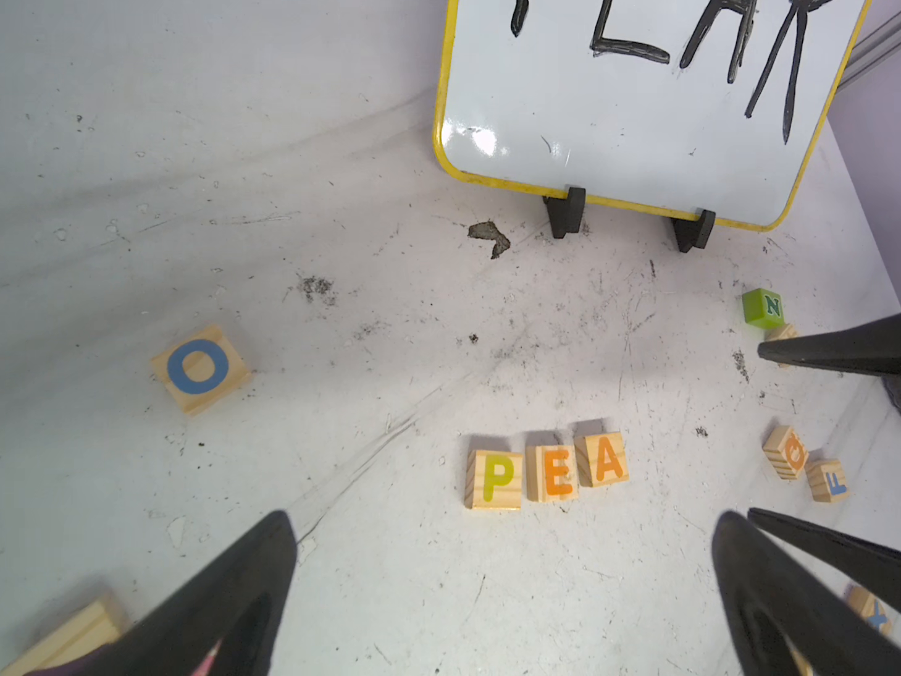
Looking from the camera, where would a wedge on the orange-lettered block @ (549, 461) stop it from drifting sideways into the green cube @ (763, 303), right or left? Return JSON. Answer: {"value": "right"}
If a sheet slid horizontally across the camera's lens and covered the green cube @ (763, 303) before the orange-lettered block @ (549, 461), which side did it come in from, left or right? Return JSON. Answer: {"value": "right"}
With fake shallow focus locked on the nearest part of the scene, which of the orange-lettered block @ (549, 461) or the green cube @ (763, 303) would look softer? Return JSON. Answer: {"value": "the green cube"}
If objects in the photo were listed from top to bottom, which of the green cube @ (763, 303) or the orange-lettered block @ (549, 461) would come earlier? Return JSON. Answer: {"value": "the green cube"}
